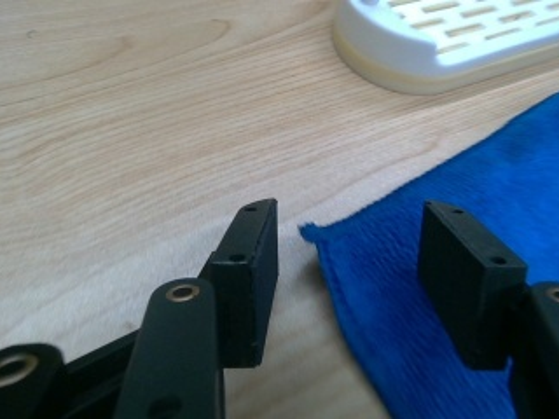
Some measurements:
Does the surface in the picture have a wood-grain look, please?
Yes, it does.
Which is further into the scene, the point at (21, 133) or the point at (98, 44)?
Probably the point at (98, 44).
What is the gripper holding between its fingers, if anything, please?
It doesn't appear to be holding anything.
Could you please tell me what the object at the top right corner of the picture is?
It is a white plastic item with rounded edges and rows of slots on its top.
